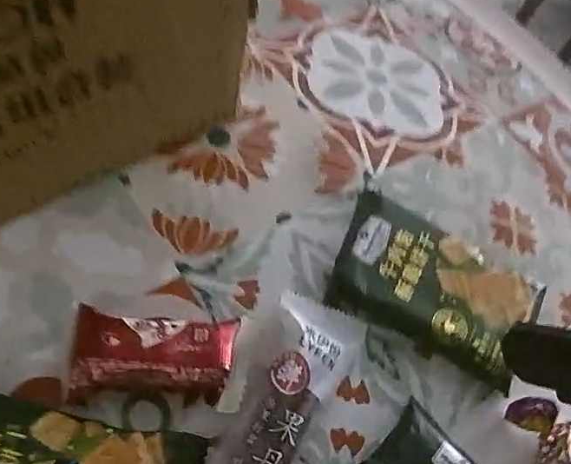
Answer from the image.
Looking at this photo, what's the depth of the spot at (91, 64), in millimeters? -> Close to 153 mm.
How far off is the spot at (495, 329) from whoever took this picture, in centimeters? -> Roughly 18.1 cm from the viewpoint.
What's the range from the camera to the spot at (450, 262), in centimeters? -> 19.4 cm.
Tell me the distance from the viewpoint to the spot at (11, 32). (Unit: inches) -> 4.9 in.
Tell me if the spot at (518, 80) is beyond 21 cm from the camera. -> Yes.
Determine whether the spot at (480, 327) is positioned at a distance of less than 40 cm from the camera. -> Yes.
